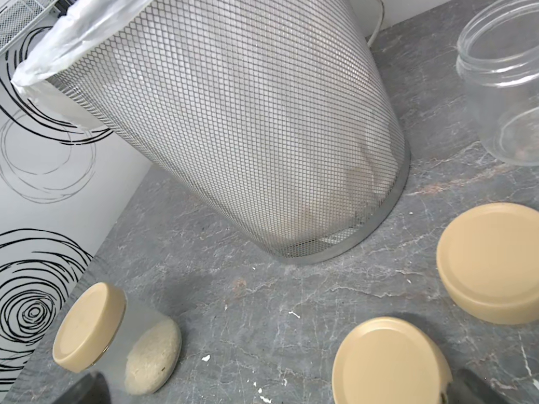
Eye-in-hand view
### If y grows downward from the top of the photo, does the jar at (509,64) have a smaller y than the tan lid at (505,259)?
yes

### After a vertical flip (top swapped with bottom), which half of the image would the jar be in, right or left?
right

